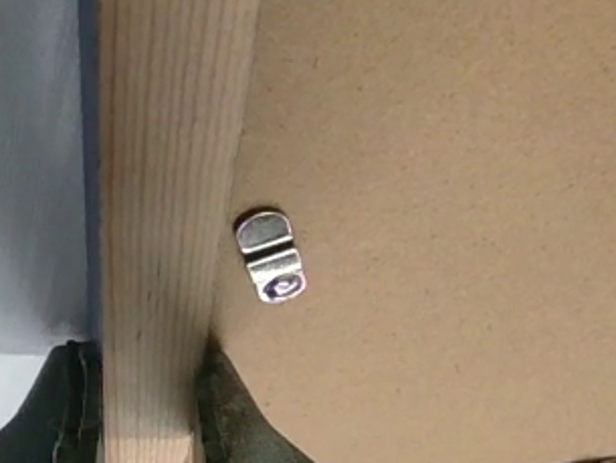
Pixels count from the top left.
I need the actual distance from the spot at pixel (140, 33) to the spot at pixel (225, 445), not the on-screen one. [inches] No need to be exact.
~2 inches
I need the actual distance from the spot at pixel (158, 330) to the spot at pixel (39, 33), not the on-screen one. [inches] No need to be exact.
~2 inches
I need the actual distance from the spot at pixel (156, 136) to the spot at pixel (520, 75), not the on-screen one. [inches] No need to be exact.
~2 inches
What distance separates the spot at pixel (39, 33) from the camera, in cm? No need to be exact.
~10 centimetres
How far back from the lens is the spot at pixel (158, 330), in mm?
~126 millimetres
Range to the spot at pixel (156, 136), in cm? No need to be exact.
~10 centimetres
